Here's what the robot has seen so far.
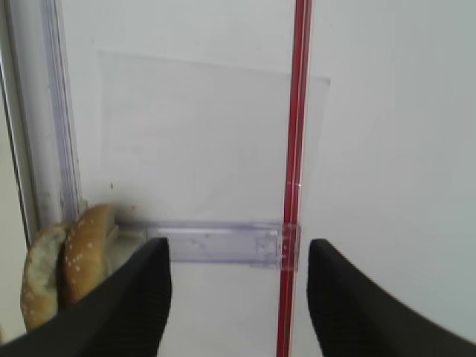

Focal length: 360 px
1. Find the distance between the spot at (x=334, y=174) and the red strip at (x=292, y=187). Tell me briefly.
approx 32 millimetres
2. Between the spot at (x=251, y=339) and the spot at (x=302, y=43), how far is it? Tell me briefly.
Around 237 millimetres.
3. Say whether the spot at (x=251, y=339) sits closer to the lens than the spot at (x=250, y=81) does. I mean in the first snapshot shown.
no
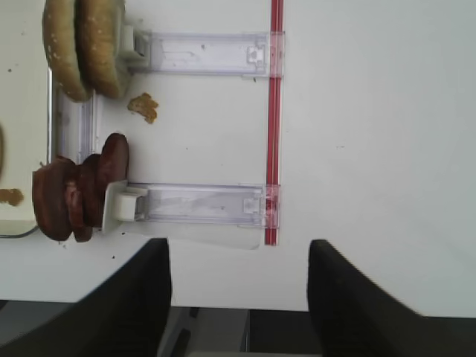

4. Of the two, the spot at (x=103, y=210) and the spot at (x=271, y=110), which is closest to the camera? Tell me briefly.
The nearer one is the spot at (x=103, y=210).
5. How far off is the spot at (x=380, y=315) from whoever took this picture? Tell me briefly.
That's 75 millimetres.
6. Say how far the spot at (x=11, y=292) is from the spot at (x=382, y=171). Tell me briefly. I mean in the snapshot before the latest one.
Best guess: 303 millimetres.
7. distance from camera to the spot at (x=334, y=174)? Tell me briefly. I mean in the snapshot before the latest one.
264 millimetres.
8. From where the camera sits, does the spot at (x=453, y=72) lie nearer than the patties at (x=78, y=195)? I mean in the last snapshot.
no
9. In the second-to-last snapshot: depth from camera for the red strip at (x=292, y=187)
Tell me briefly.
It's roughly 267 millimetres from the lens.
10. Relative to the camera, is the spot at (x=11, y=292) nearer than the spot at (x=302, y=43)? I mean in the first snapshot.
no
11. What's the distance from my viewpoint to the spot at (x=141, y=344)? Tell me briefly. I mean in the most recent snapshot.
92 millimetres from the camera.
